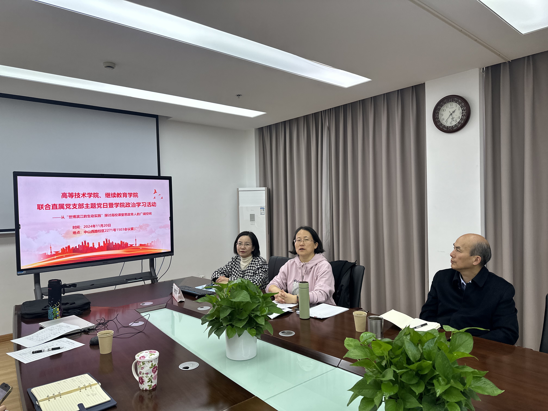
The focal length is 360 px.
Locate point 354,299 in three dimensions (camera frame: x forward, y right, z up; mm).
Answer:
(2557, 568, -668)

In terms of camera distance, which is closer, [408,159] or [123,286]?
[408,159]

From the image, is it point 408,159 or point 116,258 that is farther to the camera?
point 408,159

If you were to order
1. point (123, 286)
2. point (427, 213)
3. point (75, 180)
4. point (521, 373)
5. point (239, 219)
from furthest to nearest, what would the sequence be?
point (239, 219), point (123, 286), point (427, 213), point (75, 180), point (521, 373)

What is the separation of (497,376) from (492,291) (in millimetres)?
747

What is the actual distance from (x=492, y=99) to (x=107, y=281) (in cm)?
388

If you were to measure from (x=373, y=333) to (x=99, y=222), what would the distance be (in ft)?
8.58

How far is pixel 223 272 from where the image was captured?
3.41 metres

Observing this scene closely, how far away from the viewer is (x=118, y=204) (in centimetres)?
324

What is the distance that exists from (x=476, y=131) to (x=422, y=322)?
7.51 ft

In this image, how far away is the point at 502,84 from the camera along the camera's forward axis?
3.24m

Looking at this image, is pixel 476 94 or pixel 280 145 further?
pixel 280 145

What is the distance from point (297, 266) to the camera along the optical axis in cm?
287

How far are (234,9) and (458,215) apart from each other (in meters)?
2.68

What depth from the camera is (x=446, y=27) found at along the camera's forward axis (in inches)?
97.3

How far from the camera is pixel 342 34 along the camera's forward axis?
2529 millimetres

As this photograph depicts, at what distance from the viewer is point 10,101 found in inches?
151

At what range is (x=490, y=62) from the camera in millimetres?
3148

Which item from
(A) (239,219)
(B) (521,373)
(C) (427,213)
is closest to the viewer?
(B) (521,373)

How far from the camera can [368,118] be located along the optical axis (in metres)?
4.32

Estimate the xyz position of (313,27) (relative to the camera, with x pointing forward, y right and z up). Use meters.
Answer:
(2.42, 0.26, 1.19)

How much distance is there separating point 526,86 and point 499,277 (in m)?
2.07

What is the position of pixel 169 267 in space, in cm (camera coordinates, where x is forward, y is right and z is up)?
(505, -146, -87)
